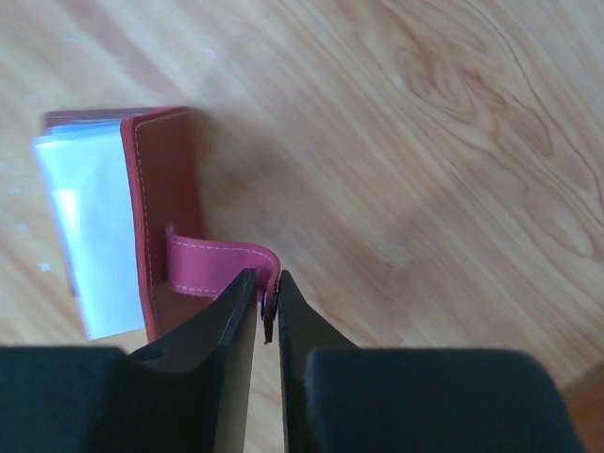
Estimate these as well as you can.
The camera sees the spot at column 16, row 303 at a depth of 24.4 centimeters.
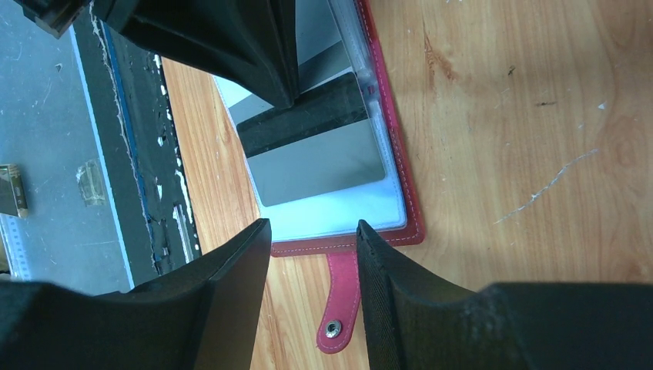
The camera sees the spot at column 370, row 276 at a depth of 9.3 centimeters.
